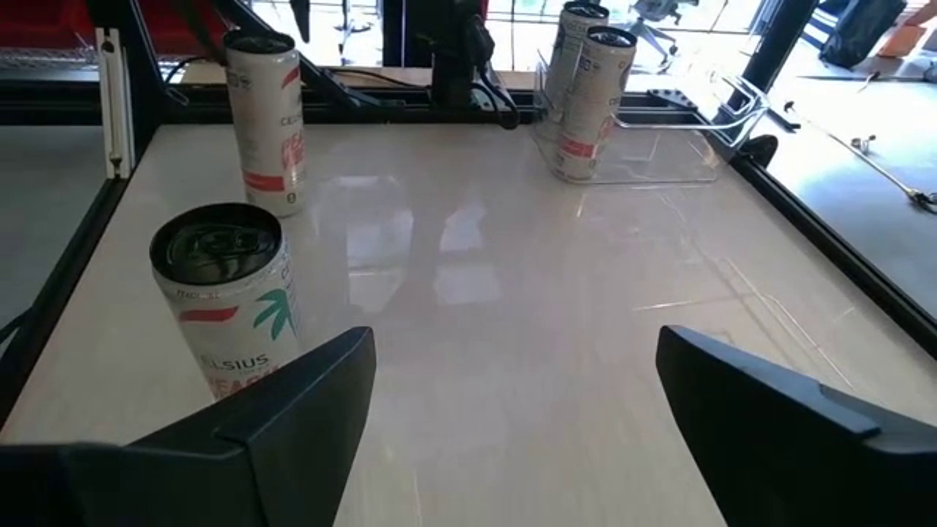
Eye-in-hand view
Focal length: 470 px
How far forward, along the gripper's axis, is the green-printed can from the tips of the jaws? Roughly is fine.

4 in

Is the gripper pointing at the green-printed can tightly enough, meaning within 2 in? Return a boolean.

False

